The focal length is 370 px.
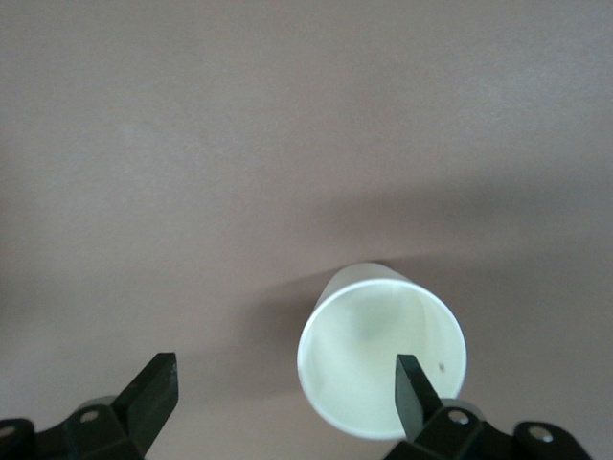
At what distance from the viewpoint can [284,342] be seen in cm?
25.5

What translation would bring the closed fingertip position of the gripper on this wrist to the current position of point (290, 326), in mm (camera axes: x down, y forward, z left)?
(0, 89, 2)

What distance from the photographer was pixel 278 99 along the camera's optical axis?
234 millimetres

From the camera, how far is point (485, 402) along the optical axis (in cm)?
25.6

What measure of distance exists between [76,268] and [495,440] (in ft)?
0.86

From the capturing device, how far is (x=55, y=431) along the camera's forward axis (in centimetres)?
10.5

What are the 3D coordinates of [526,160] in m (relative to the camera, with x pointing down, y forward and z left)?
(-0.047, 0.235, -0.138)

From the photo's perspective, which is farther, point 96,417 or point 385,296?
point 385,296

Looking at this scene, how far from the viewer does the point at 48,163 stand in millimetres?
243

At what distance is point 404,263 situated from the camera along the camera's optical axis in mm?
245

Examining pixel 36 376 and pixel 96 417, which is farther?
pixel 36 376

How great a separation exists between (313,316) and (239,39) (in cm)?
17.7

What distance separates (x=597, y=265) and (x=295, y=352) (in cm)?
20.8

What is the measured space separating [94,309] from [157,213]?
8.2 cm

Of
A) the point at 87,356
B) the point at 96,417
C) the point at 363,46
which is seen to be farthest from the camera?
the point at 87,356

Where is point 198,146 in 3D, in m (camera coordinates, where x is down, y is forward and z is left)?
(-0.057, 0.239, 0.071)

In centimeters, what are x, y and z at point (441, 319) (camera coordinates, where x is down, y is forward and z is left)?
(4.3, 18.8, -6.7)

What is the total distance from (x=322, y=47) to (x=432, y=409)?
208 millimetres

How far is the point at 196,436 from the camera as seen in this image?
26.6 centimetres

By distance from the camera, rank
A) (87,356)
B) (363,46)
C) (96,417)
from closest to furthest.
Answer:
1. (96,417)
2. (363,46)
3. (87,356)

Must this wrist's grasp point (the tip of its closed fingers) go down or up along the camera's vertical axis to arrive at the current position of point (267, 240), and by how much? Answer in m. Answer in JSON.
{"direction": "up", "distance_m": 0.058}

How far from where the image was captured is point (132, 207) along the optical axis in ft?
0.80

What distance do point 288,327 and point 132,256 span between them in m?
0.12

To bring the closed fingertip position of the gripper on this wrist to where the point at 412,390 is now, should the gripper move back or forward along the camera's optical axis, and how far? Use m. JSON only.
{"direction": "back", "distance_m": 0.040}

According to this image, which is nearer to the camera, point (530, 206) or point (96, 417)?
point (96, 417)

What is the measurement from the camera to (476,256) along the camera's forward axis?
24.3 centimetres

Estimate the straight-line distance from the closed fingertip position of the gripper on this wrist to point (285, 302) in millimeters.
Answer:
88
